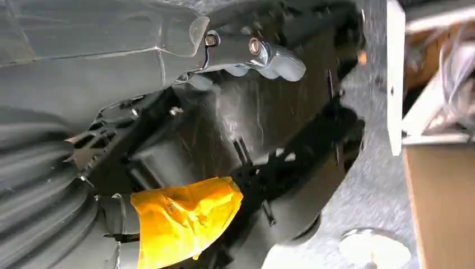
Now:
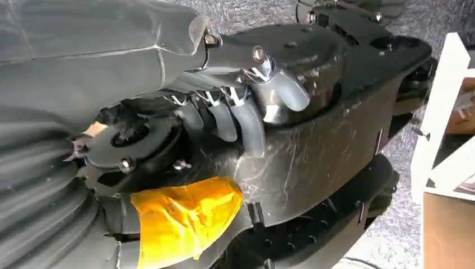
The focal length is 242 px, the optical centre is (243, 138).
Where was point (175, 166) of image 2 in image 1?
[171, 112]
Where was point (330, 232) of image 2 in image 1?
[312, 171]
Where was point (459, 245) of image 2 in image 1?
[442, 185]
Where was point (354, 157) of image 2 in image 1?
[310, 94]
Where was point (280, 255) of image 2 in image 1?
[274, 197]
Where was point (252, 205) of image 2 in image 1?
[237, 142]
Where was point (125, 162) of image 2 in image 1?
[134, 111]
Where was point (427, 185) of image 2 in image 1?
[402, 137]
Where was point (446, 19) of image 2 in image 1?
out of view
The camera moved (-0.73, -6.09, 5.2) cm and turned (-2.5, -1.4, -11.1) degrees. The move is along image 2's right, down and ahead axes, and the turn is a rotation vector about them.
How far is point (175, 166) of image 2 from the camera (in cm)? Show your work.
In image 1: (171, 112)
Lens distortion: small
With the camera's turn undone = (171, 112) rotated by (2.5, 1.4, 11.1) degrees = (184, 89)
Disparity in y = 89 − 166 = -77 px
Pixels from centre = 89 − 138 = -49 px
Depth = (focal length × move down − pixels from centre × move ahead) / disparity = (242 × (-6.09) − (-49) × 5.2) / (-77) = (-1473.78 − (-254.8)) / (-77) = -1218.98 / (-77) = 15.8 cm
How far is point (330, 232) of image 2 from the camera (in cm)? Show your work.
In image 1: (312, 171)
Lens distortion: small
With the camera's turn undone = (312, 171) rotated by (2.5, 1.4, 11.1) degrees = (311, 174)
Disparity in y = 174 − 232 = -58 px
Pixels from centre = 174 − 138 = 36 px
Depth = (focal length × move down − pixels from centre × move ahead) / disparity = (242 × (-6.09) − 36 × 5.2) / (-58) = (-1473.78 − 187.2) / (-58) = -1660.98 / (-58) = 28.6 cm
